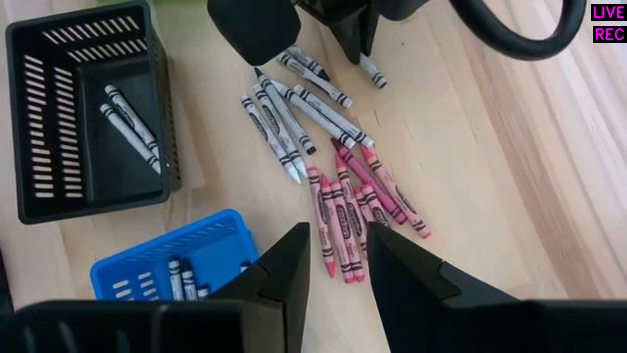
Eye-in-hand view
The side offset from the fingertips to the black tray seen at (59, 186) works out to 0.22m to the left.
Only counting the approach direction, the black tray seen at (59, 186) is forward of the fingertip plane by 0.14m.
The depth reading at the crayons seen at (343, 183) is 0.26m.
